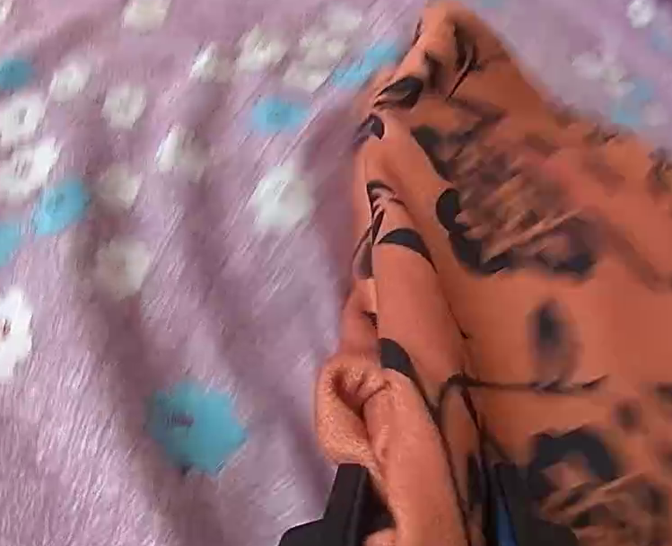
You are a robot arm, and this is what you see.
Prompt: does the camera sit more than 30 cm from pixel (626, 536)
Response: No

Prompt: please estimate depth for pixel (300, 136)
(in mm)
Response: Around 220 mm.

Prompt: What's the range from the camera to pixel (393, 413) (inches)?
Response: 4.2 in.

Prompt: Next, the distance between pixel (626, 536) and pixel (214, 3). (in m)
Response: Roughly 0.294 m.

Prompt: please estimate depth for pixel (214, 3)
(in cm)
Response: Close to 25.9 cm.

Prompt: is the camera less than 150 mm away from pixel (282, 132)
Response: No

